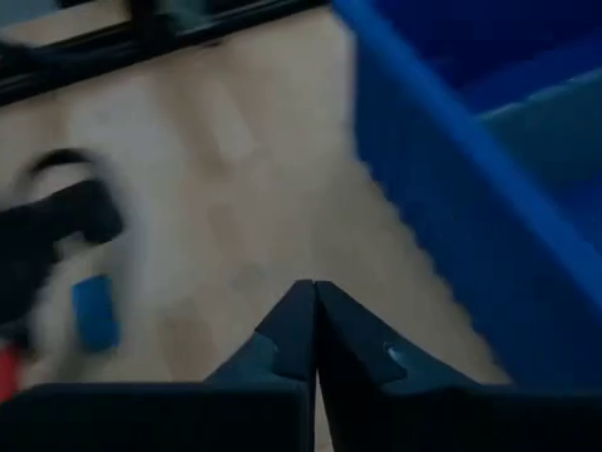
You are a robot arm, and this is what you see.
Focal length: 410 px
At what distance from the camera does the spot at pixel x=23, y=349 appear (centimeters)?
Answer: 26.8
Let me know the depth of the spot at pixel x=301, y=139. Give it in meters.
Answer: 0.504
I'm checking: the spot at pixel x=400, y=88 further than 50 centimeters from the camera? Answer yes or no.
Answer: No
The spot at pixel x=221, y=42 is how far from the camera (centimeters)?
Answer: 59.6
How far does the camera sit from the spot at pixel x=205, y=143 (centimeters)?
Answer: 50.0
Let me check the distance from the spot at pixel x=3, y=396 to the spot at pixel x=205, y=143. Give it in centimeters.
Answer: 33.2
